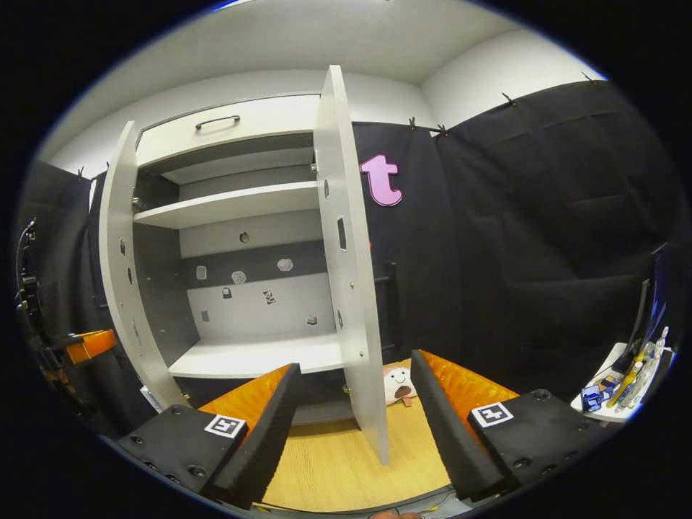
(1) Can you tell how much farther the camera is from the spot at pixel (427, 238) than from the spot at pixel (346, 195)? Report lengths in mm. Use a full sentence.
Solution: The additional distance from the camera to the spot at pixel (427, 238), beyond the spot at pixel (346, 195), is 886mm.
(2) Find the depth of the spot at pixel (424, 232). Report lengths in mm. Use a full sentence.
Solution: The range from the camera to the spot at pixel (424, 232) is 1124mm.
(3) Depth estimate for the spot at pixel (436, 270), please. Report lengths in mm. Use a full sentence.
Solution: The camera's distance to the spot at pixel (436, 270) comes out to 1131mm.
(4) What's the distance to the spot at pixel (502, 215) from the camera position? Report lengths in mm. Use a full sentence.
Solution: The spot at pixel (502, 215) is at a depth of 914mm.
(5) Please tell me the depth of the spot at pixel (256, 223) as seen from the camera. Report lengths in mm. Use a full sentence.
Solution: Seen from the camera, the spot at pixel (256, 223) lies at a depth of 765mm.
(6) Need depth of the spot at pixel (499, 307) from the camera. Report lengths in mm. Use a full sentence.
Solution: From the viewpoint of this photo, the spot at pixel (499, 307) is 942mm away.
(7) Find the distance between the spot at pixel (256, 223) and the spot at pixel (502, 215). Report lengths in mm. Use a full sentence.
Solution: distance from the spot at pixel (256, 223) to the spot at pixel (502, 215) is roughly 1079mm
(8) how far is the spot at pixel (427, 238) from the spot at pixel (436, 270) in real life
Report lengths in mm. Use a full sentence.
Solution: A straight line from the spot at pixel (436, 270) to the spot at pixel (427, 238) would be 193mm long.
